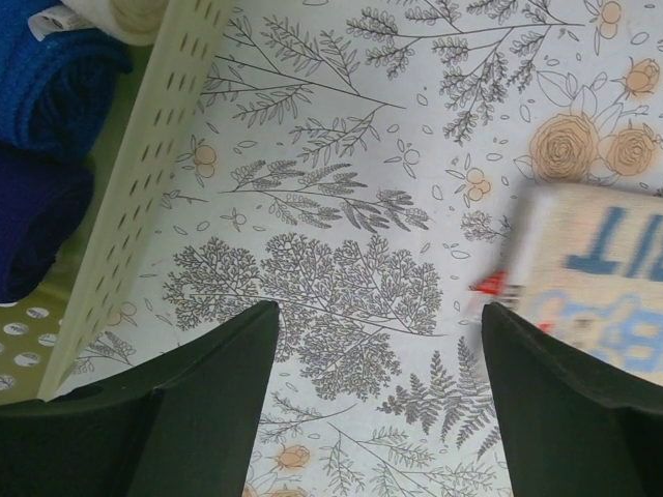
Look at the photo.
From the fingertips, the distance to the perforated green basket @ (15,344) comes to 7 inches.
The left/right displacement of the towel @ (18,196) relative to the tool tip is 6 inches to the left.
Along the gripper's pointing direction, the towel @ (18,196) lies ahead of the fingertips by 2 inches.
